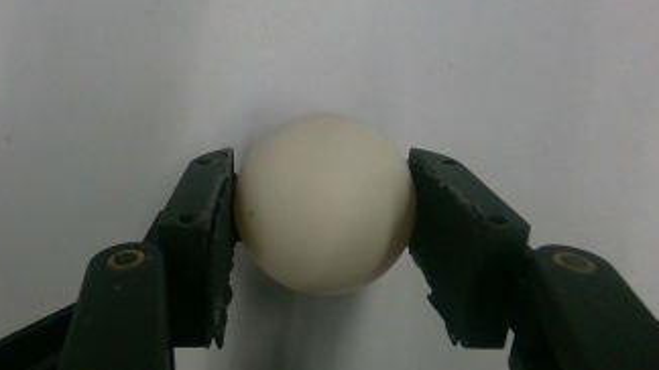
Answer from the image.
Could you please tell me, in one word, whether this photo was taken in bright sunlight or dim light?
Dim
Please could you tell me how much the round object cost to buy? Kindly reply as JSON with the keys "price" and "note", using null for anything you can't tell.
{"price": null, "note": "The price can't be told from the photo."}
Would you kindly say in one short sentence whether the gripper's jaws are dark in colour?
Yes, the gripper's jaws are dark.
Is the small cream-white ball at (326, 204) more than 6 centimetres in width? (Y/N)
N.
